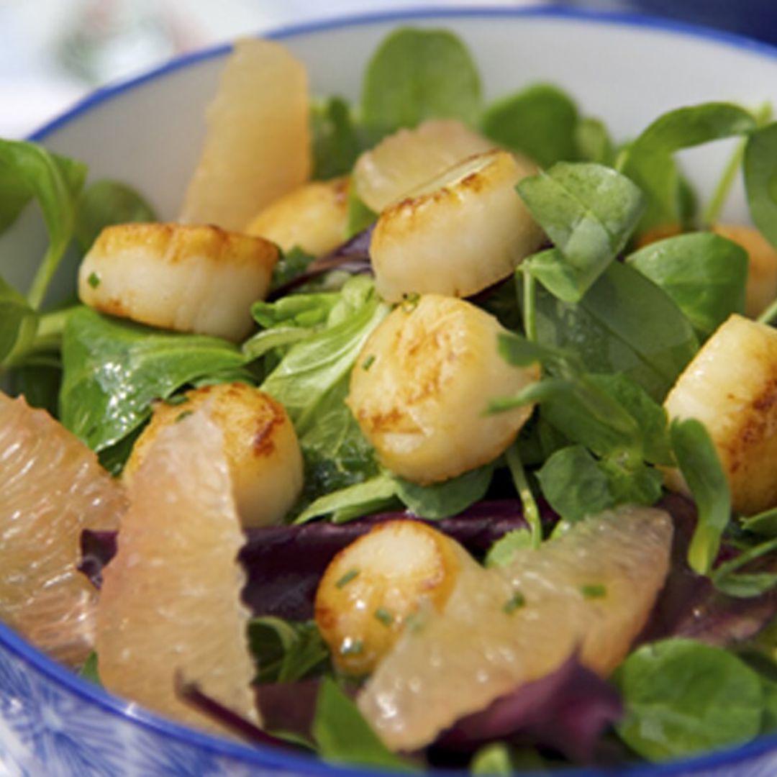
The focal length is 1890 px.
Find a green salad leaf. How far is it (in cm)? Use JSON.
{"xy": [128, 373], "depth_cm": 38.9}
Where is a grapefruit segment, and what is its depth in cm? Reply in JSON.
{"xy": [178, 582], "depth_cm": 32.1}
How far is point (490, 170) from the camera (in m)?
0.361
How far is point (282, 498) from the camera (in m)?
0.358
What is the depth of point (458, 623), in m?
0.309
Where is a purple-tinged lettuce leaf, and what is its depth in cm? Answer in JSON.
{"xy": [316, 546], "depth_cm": 35.1}
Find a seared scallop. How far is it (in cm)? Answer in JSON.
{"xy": [178, 277], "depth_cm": 38.4}
